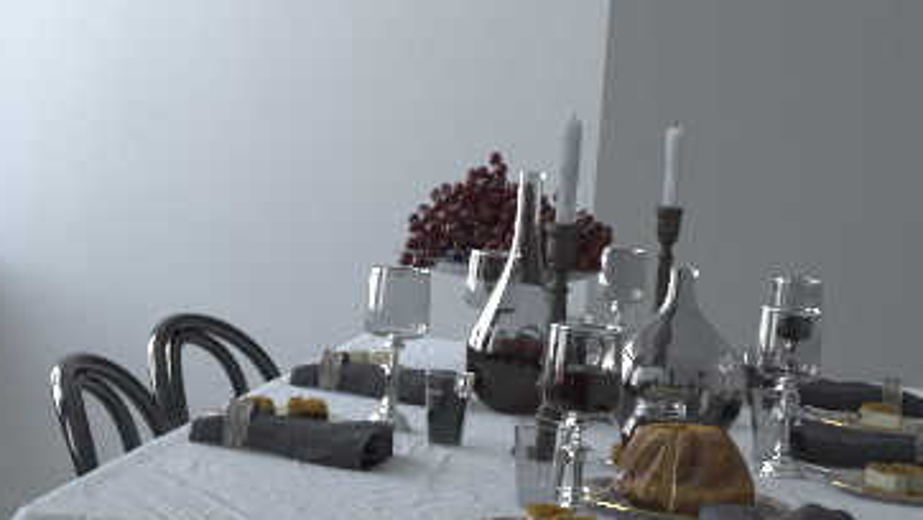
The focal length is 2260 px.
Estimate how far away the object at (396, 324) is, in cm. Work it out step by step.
Edge pixels: (402, 264), (387, 421)
Physical size: about 21.1 cm
Size in pixels = sqrt((402 - 387)^2 + (421 - 264)^2) = 158 px
Depth = focal length * physical size / size in pixels = 2260 * 21.1 / 158 = 301.8 cm
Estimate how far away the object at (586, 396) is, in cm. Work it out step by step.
Edge pixels: (583, 323), (580, 511)
Physical size: about 20.2 cm
Size in pixels = sqrt((583 - 580)^2 + (511 - 323)^2) = 188 px
Depth = focal length * physical size / size in pixels = 2260 * 20.2 / 188 = 242.8 cm
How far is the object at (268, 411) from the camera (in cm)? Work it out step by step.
Edge pixels: (197, 416), (353, 418)
Physical size: about 20.5 cm
Size in pixels = sqrt((353 - 197)^2 + (418 - 416)^2) = 156 px
Depth = focal length * physical size / size in pixels = 2260 * 20.5 / 156 = 297.0 cm
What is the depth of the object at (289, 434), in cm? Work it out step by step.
Edge pixels: (197, 417), (391, 452)
Physical size: about 23.8 cm
Size in pixels = sqrt((391 - 197)^2 + (452 - 417)^2) = 197 px
Depth = focal length * physical size / size in pixels = 2260 * 23.8 / 197 = 273.0 cm
